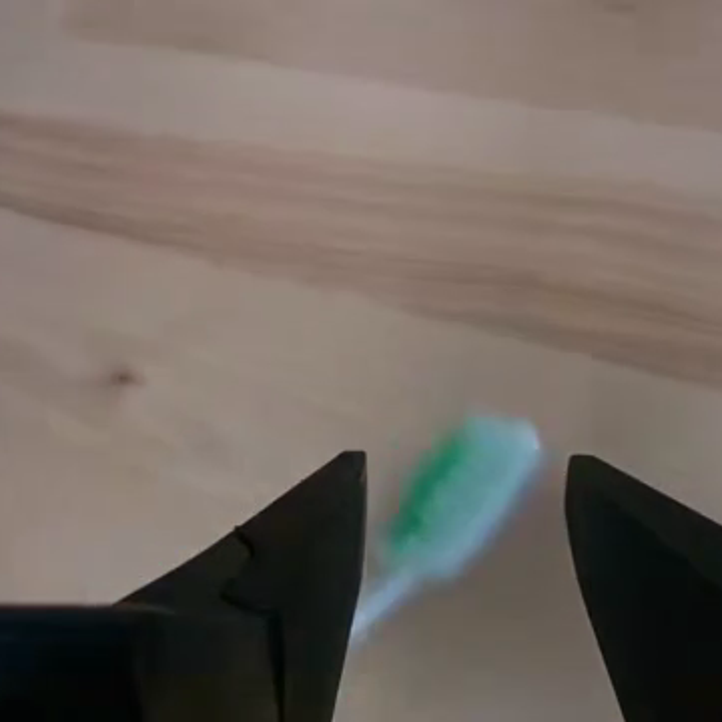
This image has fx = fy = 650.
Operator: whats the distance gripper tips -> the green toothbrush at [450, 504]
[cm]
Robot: 1.4 centimetres
